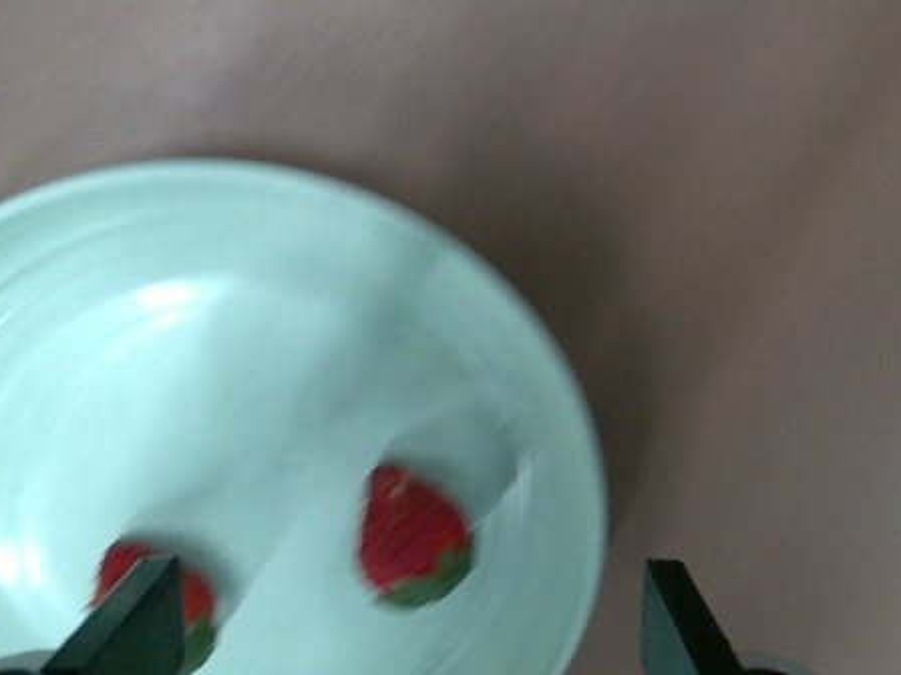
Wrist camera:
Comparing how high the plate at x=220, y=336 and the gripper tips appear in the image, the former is higher.
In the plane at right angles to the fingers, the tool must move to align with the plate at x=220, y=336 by 5.3cm to the left and 4.5cm up.
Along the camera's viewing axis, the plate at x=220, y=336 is 20.2cm out.
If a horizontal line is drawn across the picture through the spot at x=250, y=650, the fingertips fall above it.
